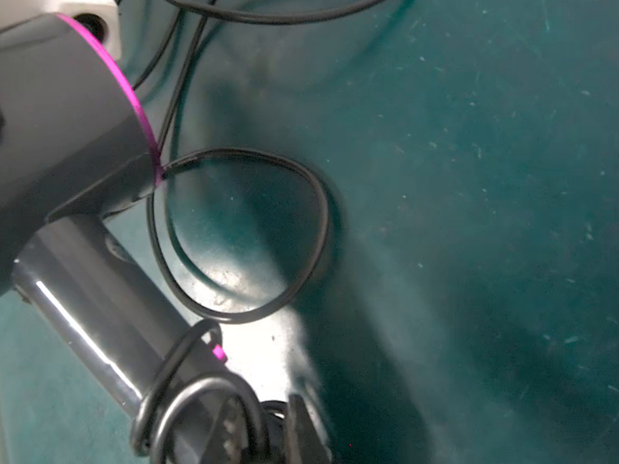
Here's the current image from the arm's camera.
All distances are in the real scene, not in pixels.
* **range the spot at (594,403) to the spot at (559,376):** 1.1 cm.
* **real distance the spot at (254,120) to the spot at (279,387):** 13.4 cm.
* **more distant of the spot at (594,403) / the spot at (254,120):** The spot at (254,120).
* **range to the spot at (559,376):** 14.0 cm.
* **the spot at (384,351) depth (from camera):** 16.2 cm.
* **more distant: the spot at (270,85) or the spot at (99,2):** The spot at (270,85).
